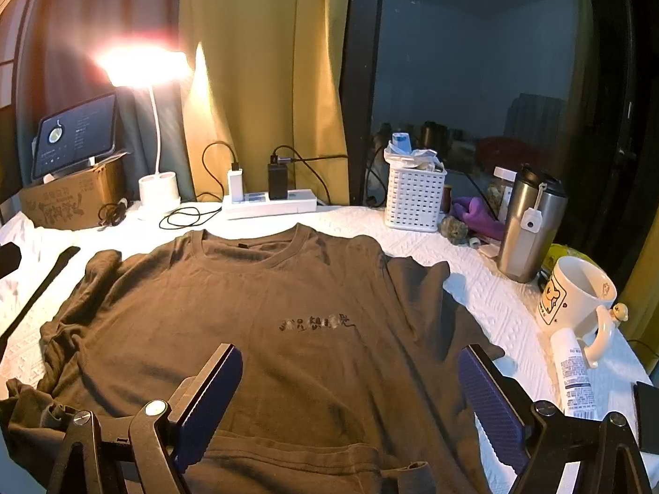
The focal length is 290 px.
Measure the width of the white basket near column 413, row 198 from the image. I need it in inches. 3.7 inches
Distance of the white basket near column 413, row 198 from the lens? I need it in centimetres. 48.6 centimetres
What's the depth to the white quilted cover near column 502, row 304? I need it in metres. 0.351 metres
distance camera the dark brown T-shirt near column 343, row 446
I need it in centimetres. 19.0 centimetres
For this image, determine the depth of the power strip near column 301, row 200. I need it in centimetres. 55.2 centimetres
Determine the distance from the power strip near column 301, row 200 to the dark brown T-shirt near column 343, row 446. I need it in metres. 0.459 metres
